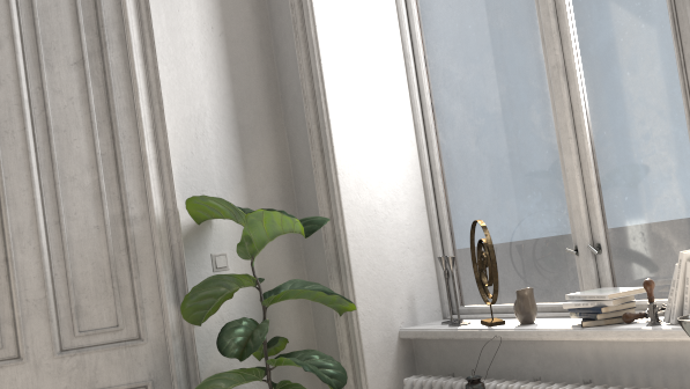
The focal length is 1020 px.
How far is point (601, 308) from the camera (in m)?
3.67
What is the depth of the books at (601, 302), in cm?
367.6
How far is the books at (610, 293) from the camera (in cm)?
367.3
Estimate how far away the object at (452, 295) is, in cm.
442.9
